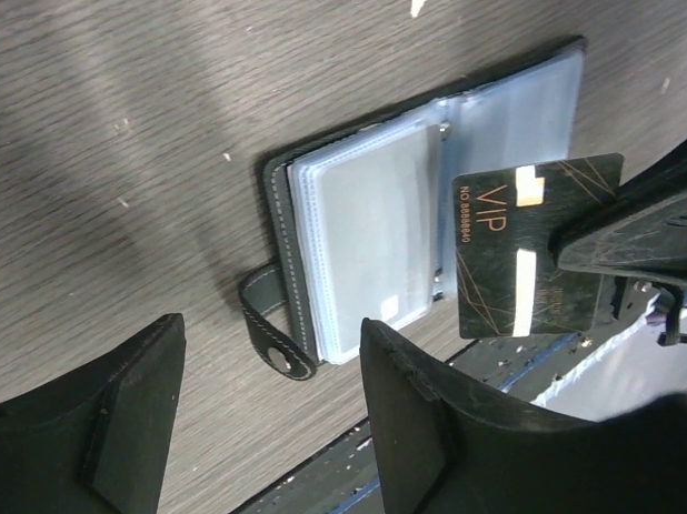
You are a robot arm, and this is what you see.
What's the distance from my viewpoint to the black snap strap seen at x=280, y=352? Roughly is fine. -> 0.16 meters.
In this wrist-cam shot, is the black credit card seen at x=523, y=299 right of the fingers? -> Yes.
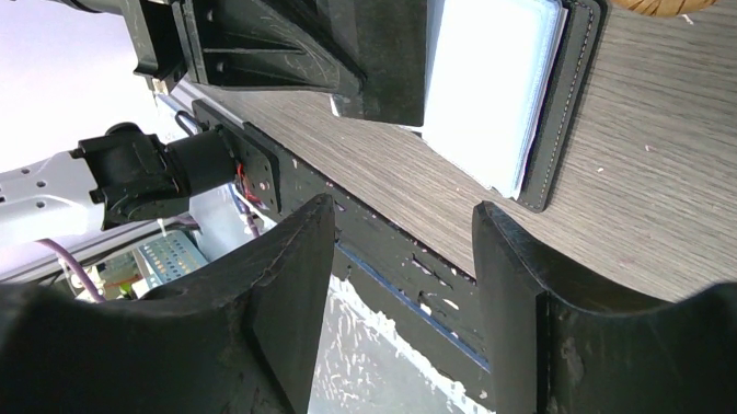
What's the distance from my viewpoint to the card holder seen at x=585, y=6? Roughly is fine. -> 0.18 meters.
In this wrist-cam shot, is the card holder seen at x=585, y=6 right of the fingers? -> Yes.
